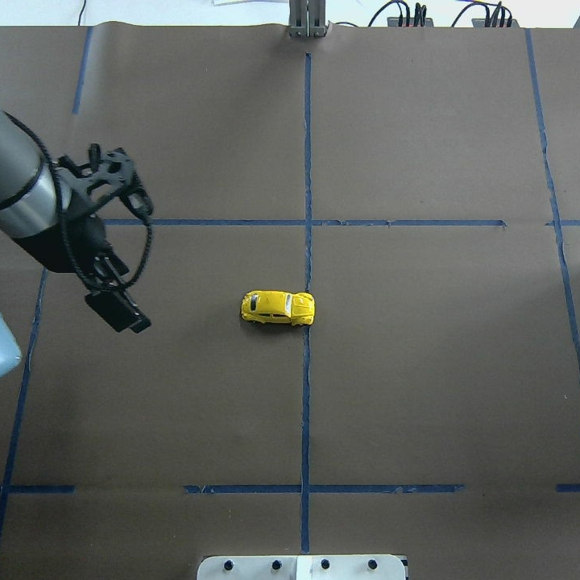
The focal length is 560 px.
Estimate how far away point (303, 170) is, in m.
0.932
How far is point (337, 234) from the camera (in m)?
0.892
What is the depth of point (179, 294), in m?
0.855
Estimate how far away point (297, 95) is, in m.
0.982
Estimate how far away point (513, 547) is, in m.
0.735
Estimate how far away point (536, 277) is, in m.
0.863
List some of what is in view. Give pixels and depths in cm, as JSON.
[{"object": "aluminium frame post", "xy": [306, 18], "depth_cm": 98.9}, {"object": "white pedestal column base", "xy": [254, 566], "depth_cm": 70.8}, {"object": "black power strip", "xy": [499, 18], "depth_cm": 112.6}]
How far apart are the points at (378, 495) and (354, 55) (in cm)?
74.9
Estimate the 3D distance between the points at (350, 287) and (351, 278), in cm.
1.4
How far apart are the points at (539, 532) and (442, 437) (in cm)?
16.8
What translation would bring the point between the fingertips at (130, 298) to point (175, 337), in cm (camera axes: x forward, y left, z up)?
14.5, -1.6, -6.0
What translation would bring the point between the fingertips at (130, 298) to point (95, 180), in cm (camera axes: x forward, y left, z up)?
-14.0, -1.3, 11.6
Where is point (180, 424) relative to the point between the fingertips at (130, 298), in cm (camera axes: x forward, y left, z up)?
10.4, -3.4, -17.7
